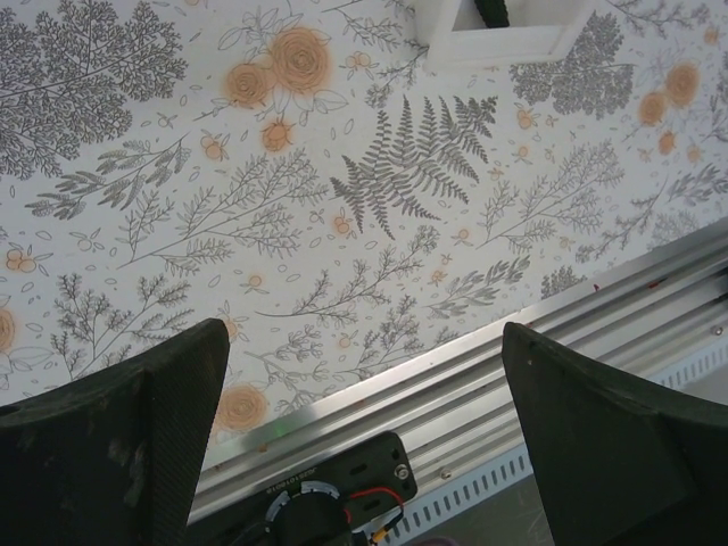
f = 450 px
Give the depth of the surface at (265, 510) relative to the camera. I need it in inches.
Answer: 14.5 inches
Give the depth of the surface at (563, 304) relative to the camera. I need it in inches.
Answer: 16.9 inches
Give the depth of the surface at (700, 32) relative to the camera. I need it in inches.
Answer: 16.4 inches
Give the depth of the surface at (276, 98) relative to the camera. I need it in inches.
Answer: 12.6 inches
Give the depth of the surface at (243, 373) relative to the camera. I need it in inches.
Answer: 13.8 inches
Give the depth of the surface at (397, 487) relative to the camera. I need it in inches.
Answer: 15.6 inches
